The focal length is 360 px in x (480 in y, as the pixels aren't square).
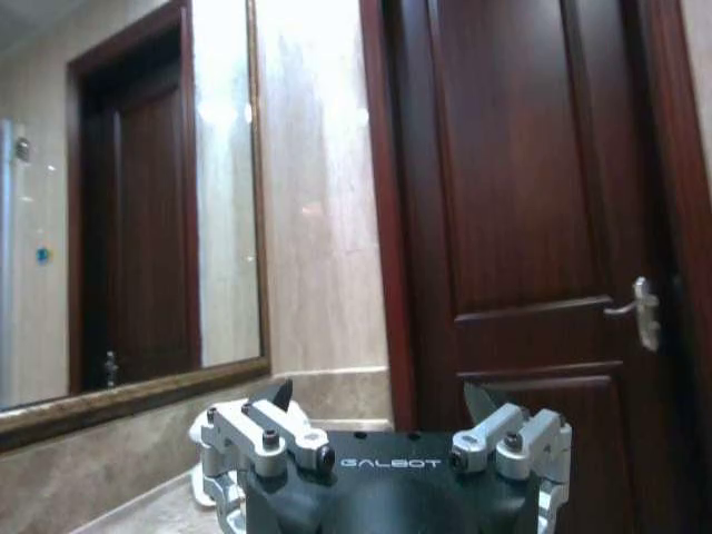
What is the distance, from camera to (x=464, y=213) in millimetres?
1155

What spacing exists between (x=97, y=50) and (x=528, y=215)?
74.27 inches

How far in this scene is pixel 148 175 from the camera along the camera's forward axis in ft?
5.421

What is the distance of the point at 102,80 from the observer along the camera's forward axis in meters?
1.697

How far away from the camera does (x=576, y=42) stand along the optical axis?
1058 millimetres

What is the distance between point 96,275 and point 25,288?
1.308 ft

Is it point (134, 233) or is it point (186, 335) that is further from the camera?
point (134, 233)

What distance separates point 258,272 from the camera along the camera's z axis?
116.0cm

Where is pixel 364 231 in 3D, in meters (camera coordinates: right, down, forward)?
(0.017, -0.099, 1.182)

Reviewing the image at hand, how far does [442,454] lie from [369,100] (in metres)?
1.135

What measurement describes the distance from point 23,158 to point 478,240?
217.6 centimetres

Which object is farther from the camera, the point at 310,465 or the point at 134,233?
the point at 134,233

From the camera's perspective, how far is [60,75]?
1740 mm

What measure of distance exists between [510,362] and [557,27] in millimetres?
766

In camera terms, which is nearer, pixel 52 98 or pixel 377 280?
pixel 377 280

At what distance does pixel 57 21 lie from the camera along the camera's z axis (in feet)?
5.782

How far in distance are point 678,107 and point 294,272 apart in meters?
1.113

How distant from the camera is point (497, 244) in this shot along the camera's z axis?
43.86 inches

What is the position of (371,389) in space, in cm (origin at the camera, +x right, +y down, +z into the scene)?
(3.7, 27.0, 111.7)

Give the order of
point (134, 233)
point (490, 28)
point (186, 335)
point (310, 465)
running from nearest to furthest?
point (310, 465)
point (490, 28)
point (186, 335)
point (134, 233)

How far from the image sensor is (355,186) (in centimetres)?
120.8

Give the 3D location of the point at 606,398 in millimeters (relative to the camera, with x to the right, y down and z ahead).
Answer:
(680, 259, 990)

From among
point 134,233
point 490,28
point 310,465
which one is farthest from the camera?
point 134,233
